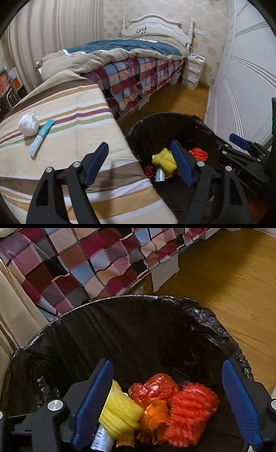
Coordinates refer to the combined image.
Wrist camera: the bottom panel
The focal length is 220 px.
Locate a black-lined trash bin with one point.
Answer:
[132, 314]

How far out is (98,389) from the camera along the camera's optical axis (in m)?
0.10

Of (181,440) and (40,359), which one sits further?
(40,359)

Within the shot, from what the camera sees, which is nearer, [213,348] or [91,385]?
[91,385]

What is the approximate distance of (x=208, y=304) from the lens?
1.00 meters

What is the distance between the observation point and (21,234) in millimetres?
420

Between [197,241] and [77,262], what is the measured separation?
1.09 m

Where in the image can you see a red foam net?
[190,414]

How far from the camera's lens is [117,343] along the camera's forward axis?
30.9 cm

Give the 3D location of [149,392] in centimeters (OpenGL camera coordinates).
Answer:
(1.5, -7.2, -28.9)

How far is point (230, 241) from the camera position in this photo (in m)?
1.30

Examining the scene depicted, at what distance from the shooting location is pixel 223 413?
0.21m

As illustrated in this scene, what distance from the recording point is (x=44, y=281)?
1.686 feet

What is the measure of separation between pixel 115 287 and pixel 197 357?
19.66 inches

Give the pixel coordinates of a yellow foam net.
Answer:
(120, 411)

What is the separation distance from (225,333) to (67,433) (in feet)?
0.62

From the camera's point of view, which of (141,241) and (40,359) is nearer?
(40,359)

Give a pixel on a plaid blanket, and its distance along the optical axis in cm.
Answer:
(115,236), 60.9 cm

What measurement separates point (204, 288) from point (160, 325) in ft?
2.90

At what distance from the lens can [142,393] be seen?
294 millimetres

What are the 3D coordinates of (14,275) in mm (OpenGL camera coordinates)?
(-298, 139, -441)
